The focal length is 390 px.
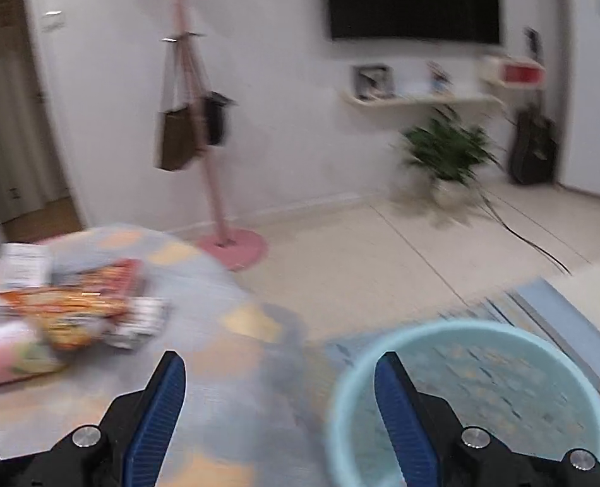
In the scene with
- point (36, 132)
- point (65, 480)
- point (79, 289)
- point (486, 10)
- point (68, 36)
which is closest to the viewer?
point (65, 480)

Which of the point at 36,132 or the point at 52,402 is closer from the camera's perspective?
the point at 52,402

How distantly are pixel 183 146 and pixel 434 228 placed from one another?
4.063 feet

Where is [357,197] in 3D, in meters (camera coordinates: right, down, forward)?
(0.315, -0.257, 2.120)

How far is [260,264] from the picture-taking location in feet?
5.649

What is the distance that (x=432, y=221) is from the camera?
6.298 feet

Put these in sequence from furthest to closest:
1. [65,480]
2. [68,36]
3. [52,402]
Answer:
1. [68,36]
2. [52,402]
3. [65,480]

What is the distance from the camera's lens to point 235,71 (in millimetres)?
1662

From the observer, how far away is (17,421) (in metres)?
0.224

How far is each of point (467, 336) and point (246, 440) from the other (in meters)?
0.276

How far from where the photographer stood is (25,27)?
2203 millimetres

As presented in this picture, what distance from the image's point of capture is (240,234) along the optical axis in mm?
1928

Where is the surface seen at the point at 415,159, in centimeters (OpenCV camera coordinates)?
(61.2, -44.8, 197.3)

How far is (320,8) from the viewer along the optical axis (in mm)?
1604

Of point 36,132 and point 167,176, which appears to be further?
point 36,132

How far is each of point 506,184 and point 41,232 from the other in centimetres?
325.4

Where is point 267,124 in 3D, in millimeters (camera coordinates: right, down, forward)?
(-154, -579, 1821)

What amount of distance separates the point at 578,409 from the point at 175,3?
166.5cm

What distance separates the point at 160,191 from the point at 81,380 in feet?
5.582

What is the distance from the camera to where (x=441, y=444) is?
7.2 cm

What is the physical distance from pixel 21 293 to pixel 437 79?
2119 mm

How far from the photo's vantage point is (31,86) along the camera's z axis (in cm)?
244.5

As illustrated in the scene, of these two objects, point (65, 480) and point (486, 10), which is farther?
point (486, 10)
